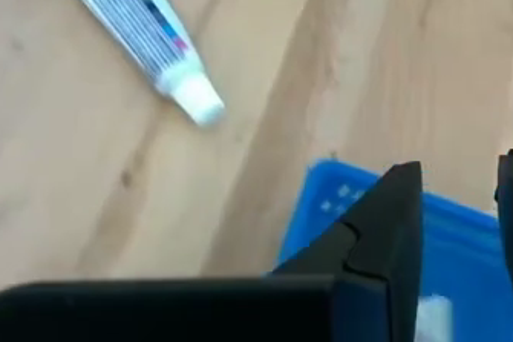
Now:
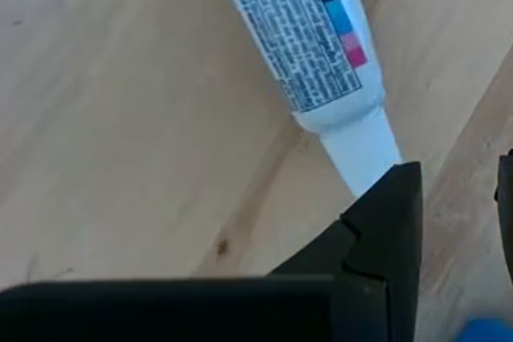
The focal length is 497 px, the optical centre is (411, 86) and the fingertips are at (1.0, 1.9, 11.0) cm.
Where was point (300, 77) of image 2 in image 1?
[152, 58]
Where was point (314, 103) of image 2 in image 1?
[161, 69]
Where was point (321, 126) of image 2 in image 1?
[169, 84]
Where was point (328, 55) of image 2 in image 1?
[166, 47]
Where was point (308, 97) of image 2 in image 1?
[159, 68]
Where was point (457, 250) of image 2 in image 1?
[282, 174]
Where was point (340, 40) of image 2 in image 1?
[172, 41]
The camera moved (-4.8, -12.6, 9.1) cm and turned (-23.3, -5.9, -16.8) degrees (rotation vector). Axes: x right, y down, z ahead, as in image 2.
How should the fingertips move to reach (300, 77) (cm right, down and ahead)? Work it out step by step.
Same point in image 1: (152, 58)
Lens distortion: small
With the camera's turn undone = (152, 58) rotated by (23.3, 5.9, 16.8) degrees = (234, -230)
Parallax in y = -230 - 77 = -307 px
Pixels from centre = -230 - 86 = -316 px
Depth = (focal length * move down - pixels from centre * move ahead) / parallax = (497 * (-12.6) - (-316) * 9.1) / (-307) = (-6262.2 - (-2875.6)) / (-307) = -3386.6 / (-307) = 11.0 cm
Right of the camera = (x - centre x) * depth / focal length = (300 - 411) * 11.0 / 497 = -2.5 cm
Down from the camera = (y - centre y) * depth / focal length = (77 - 86) * 11.0 / 497 = -0.2 cm
Offset = (right, down, depth) - fingertips = (-2.5, -0.2, 11.0) - (1.0, 1.9, 11.0) = (-3.5, -2.1, 0.0) cm
Between the fingers? no
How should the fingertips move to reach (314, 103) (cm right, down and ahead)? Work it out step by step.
Same point in image 1: (161, 69)
Lens distortion: small
With the camera's turn undone = (161, 69) rotated by (23.3, 5.9, 16.8) degrees = (242, -214)
Parallax in y = -214 - 103 = -317 px
Pixels from centre = -214 - 86 = -300 px
Depth = (focal length * move down - pixels from centre * move ahead) / parallax = (497 * (-12.6) - (-300) * 9.1) / (-317) = (-6262.2 - (-2730)) / (-317) = -3532.2 / (-317) = 11.1 cm
Right of the camera = (x - centre x) * depth / focal length = (314 - 411) * 11.1 / 497 = -2.2 cm
Down from the camera = (y - centre y) * depth / focal length = (103 - 86) * 11.1 / 497 = 0.4 cm
Offset = (right, down, depth) - fingertips = (-2.2, 0.4, 11.1) - (1.0, 1.9, 11.0) = (-3.2, -1.5, 0.1) cm
Between the fingers? maybe
